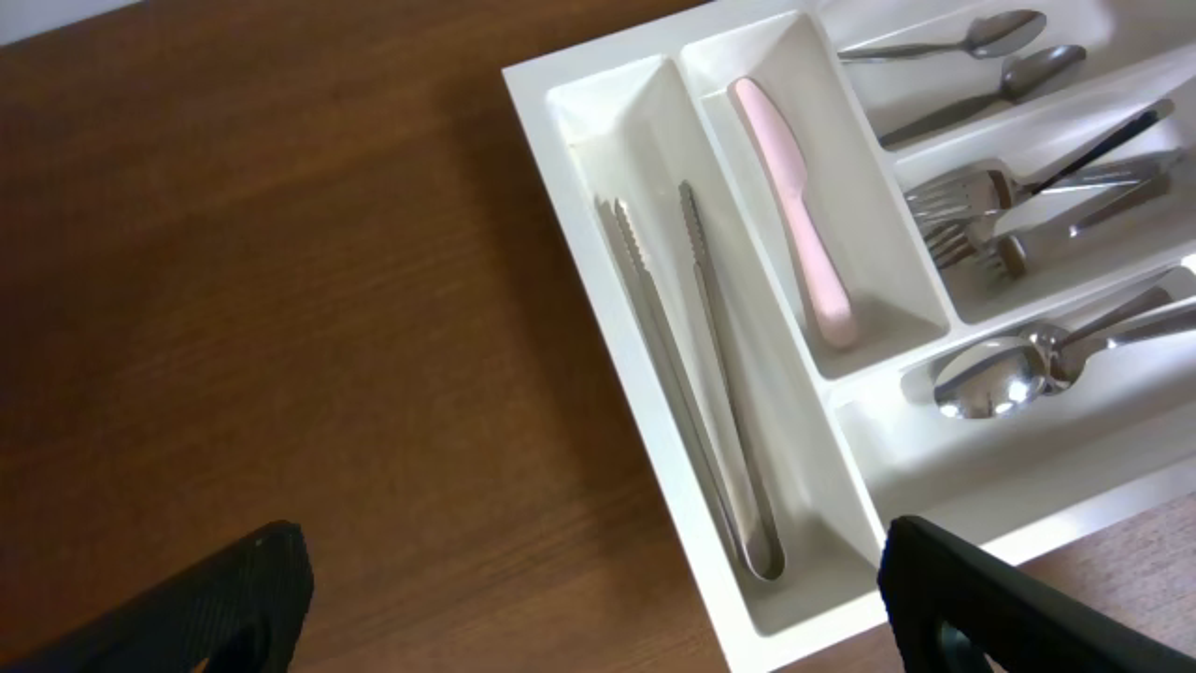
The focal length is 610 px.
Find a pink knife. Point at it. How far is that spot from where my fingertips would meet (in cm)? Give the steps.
Where the fingertips would meet: at (593, 552), depth ≈ 9.5 cm
Pink knife: at (774, 141), depth ≈ 37.1 cm
Ahead = object depth - fingertip depth = 37.1 - 9.5 = 27.6 cm
Right of the fingertips ≈ 10.8 cm
Down from the fingertips ≈ -15.4 cm
Total distance = √(ahead² + right² + down²) = √(27.6² + 10.8² + (-15.4)²) = 33.4 cm
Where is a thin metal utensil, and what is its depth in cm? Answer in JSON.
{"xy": [744, 507], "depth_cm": 34.1}
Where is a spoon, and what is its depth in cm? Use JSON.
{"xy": [1036, 75], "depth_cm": 38.0}
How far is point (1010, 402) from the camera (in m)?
0.341
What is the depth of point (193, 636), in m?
0.069
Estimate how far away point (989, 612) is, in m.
0.071
